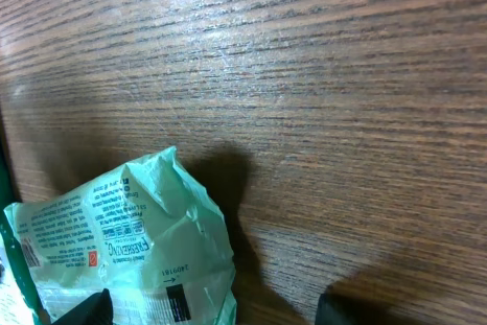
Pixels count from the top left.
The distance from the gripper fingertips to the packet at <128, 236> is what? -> approximately 32 millimeters
